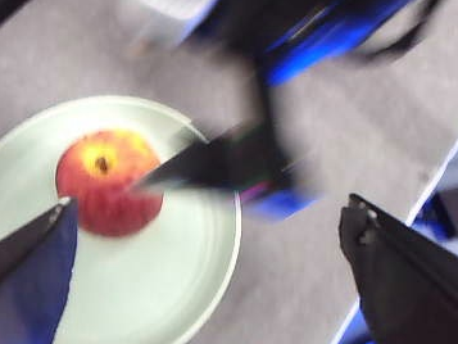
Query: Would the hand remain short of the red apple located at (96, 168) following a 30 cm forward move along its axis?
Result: no
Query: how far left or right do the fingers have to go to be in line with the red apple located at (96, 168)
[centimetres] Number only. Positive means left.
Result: 7.3
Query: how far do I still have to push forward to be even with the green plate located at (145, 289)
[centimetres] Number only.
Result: 21.4
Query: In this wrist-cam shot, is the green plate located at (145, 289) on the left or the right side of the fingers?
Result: left
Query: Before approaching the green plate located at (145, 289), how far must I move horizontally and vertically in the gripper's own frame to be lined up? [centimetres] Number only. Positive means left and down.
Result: (4.5, 19.1)
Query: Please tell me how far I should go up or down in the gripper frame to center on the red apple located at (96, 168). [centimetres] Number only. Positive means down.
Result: 10.2
